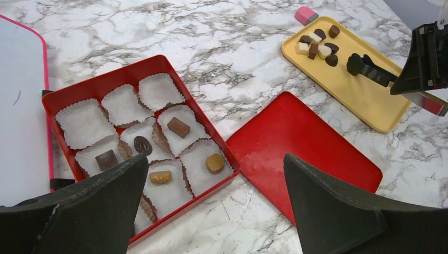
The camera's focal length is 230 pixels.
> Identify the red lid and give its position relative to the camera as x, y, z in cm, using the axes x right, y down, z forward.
[13.4, 1.5, 43.9]
